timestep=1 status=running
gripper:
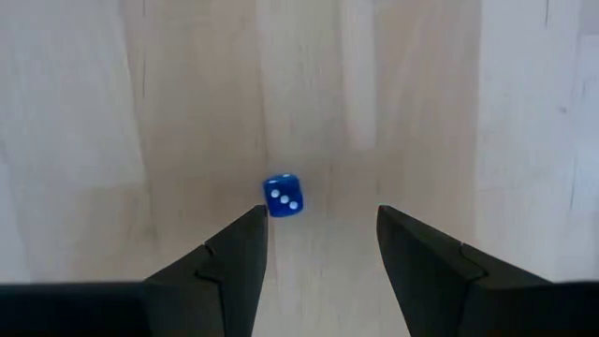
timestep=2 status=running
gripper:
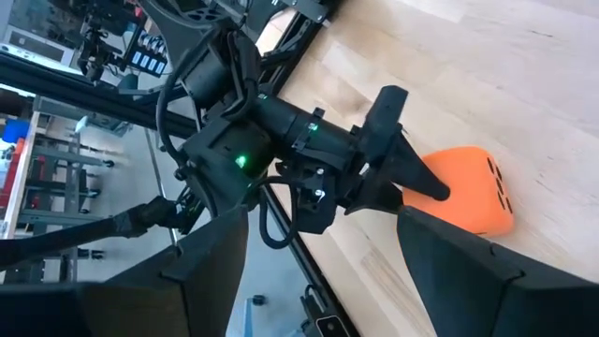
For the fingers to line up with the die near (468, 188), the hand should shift 14.6cm to the right.
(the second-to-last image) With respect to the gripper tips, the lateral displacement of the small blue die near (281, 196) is 1.7cm to the left.
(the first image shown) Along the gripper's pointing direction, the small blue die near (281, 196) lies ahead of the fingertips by 1.2cm.
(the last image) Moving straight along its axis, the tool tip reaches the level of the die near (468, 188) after 15.8cm.
